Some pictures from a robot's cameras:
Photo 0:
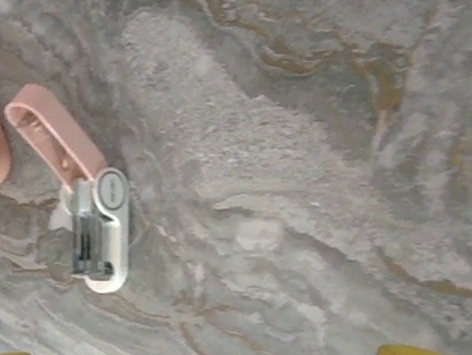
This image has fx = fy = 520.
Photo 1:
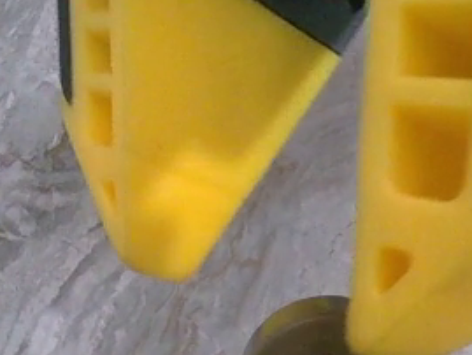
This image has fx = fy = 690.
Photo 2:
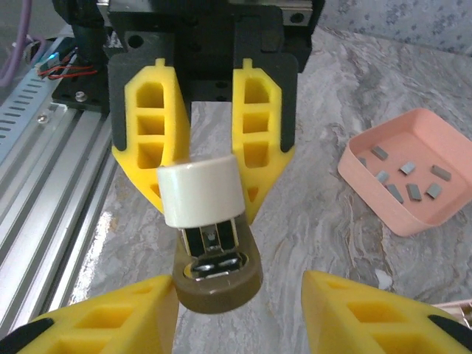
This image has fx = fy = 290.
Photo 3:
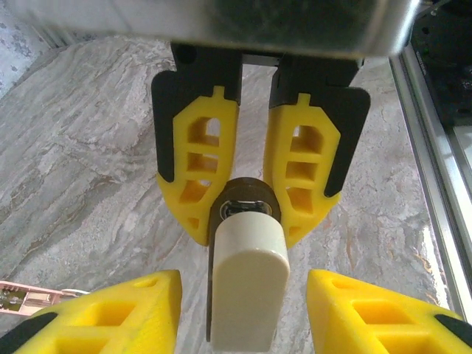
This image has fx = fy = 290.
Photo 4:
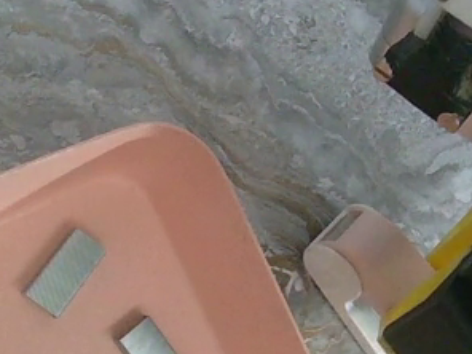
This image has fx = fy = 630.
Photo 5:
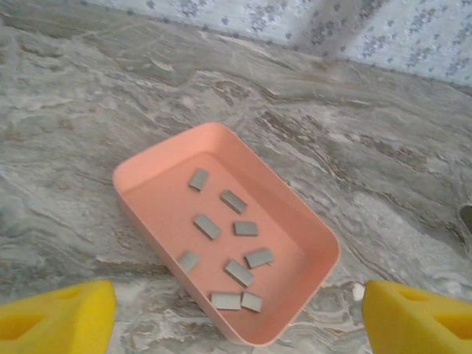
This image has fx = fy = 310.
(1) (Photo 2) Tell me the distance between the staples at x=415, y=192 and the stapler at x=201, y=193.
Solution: 14.7 inches
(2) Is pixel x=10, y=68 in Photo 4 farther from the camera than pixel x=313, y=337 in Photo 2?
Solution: Yes
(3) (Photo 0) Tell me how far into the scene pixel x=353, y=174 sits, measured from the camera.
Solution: 8.7 inches
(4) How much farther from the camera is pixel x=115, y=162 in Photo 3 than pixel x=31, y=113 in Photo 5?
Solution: 2.8 inches
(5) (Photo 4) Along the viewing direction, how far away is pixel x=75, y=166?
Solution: 7.0 inches
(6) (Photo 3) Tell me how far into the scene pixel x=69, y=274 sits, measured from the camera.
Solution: 11.6 inches
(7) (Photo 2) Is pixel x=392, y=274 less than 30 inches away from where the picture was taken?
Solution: Yes
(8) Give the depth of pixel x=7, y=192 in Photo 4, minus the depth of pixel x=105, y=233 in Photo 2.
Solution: -4.3 inches
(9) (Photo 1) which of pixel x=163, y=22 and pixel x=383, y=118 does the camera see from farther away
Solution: Pixel x=163, y=22
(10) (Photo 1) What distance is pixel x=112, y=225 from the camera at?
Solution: 5.0 inches
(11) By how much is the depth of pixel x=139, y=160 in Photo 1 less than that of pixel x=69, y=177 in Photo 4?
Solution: 2.8 inches
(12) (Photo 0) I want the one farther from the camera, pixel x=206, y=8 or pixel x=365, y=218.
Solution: Pixel x=206, y=8
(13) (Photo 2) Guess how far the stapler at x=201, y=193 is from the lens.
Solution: 2.8 inches
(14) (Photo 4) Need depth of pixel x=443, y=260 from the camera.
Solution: 8.5 inches
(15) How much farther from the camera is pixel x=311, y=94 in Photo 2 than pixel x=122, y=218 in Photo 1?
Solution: 13.0 inches
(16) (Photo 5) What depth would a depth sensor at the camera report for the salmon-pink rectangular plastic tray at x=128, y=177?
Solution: 10.7 inches
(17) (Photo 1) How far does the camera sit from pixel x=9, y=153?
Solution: 16.0 inches
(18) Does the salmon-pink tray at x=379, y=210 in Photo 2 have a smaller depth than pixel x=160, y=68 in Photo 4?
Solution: No
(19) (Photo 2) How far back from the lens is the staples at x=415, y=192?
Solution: 14.2 inches
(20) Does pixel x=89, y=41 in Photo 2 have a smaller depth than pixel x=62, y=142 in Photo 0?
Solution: No
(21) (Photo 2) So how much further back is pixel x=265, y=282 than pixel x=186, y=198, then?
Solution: 7.9 inches
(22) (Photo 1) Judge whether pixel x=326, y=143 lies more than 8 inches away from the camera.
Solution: Yes
